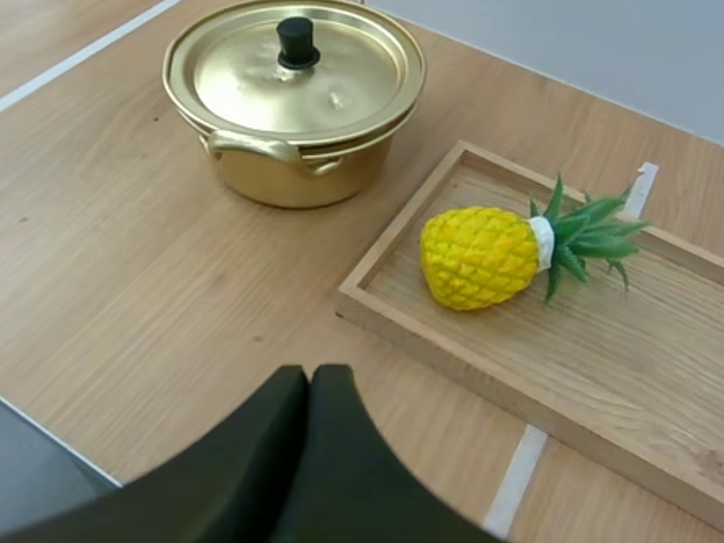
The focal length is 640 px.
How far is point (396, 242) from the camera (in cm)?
40.5
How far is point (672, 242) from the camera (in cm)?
41.3
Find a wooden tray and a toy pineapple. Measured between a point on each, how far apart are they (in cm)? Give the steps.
Wooden tray: at (687, 378), depth ≈ 36.4 cm
Toy pineapple: at (484, 254), depth ≈ 34.1 cm
Difference in the image plane ≈ 14.2 cm
Depth difference = 36.4 - 34.1 = 2.3 cm
Total distance = √(difference in the image plane² + depth difference²) = √(14.2² + 2.3²) = 14.4 cm
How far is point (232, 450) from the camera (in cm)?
8.0
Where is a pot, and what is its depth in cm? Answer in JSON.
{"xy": [294, 87], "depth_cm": 40.0}
